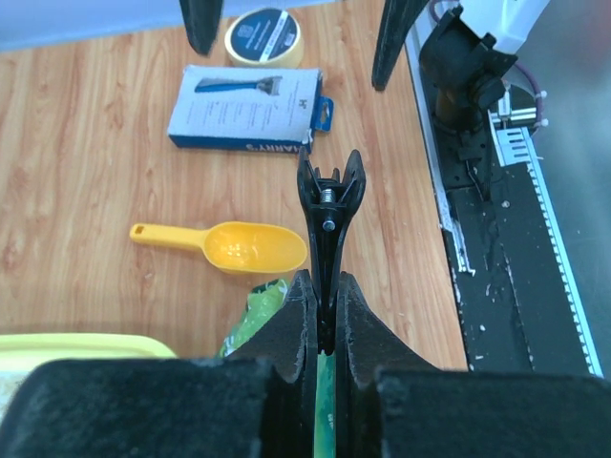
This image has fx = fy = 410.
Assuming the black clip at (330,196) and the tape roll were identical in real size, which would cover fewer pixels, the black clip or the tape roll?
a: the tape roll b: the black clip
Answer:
a
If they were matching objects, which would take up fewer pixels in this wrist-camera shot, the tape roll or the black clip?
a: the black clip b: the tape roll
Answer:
b
